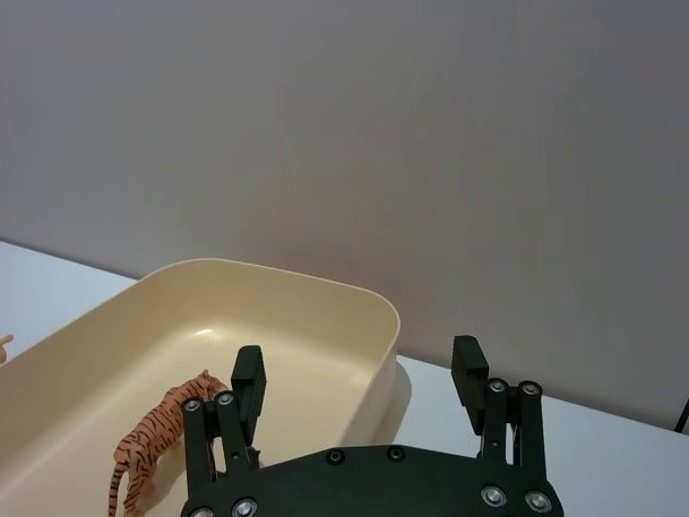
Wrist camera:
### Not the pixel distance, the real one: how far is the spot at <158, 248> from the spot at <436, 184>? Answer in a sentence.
They're about 34.1 cm apart.

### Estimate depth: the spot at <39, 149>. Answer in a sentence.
That's 51.7 cm.

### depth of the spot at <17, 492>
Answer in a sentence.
The spot at <17, 492> sits about 31.1 cm away.

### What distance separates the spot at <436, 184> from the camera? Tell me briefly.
32.8 cm.

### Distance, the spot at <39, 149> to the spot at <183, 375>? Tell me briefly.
Around 33.3 cm.

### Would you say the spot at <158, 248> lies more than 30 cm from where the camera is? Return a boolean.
true

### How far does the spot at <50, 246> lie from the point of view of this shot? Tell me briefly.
Approximately 61.6 cm.

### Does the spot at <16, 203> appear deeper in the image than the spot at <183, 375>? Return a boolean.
true

